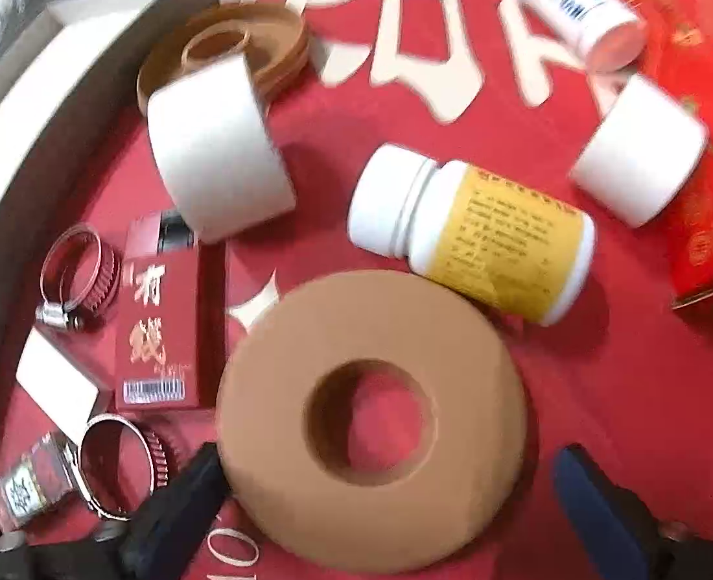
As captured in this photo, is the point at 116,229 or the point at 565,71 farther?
the point at 565,71

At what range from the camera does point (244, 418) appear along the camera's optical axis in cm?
10.1

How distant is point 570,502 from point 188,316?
121mm

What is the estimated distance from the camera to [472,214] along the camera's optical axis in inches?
3.78

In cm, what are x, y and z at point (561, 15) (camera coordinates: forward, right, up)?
(13.8, 9.1, 13.4)

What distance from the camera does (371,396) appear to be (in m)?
0.115

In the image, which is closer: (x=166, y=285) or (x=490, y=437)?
(x=490, y=437)

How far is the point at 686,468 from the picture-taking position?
9.9 cm

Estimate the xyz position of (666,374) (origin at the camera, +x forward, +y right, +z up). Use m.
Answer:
(0.111, 0.112, -0.028)

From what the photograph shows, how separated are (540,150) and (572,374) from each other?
9.0 centimetres

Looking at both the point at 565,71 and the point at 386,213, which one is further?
the point at 565,71

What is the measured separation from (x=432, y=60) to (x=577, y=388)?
154 millimetres

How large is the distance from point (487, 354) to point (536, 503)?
0.051 meters

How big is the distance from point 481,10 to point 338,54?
0.093 metres

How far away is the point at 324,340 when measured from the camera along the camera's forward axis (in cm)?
10.8

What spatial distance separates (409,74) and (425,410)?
14.1 centimetres

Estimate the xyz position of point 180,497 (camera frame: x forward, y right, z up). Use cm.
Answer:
(7.8, -4.2, -4.7)

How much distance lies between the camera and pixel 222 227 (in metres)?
0.114

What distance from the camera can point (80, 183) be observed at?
0.489 ft

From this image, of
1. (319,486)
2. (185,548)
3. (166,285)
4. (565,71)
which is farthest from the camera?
(565,71)

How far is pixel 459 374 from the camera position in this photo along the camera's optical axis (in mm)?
102

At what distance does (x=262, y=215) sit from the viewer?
0.116 m

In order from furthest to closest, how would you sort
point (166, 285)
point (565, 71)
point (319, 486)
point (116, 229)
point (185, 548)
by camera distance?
point (565, 71)
point (116, 229)
point (166, 285)
point (319, 486)
point (185, 548)
